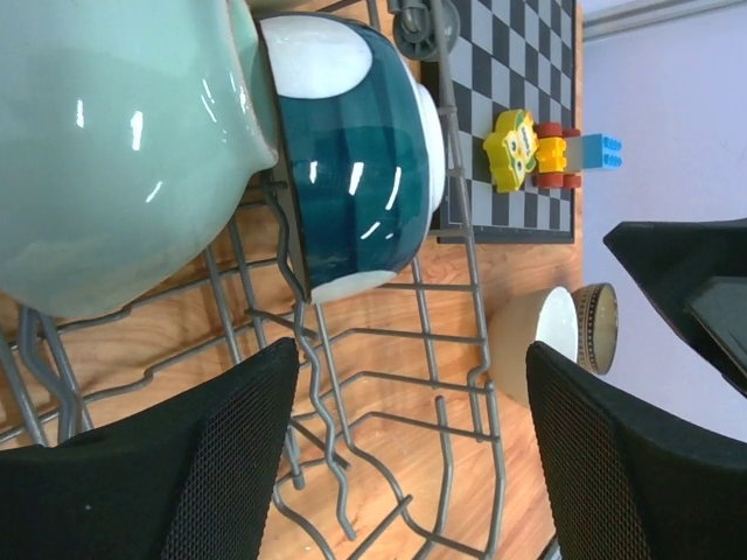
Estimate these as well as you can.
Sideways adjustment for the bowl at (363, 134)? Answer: 1.6cm left
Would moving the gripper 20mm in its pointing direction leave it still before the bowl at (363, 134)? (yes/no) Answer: Yes
